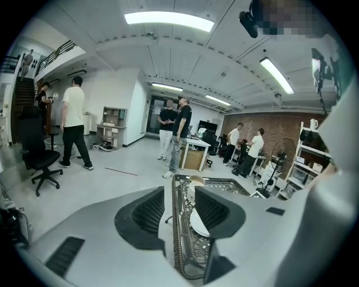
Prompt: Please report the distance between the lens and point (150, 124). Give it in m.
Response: 5.30 m.

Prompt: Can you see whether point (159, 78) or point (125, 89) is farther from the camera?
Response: Point (159, 78).

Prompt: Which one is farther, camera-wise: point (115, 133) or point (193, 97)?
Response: Point (193, 97).

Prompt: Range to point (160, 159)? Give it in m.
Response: 2.45 m.

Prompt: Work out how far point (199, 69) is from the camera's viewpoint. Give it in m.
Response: 2.06 m.

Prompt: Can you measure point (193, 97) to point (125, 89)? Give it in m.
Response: 3.58 m.

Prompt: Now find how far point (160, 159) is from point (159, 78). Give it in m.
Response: 3.28 m.

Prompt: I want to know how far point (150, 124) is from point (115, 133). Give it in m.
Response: 3.22 m.

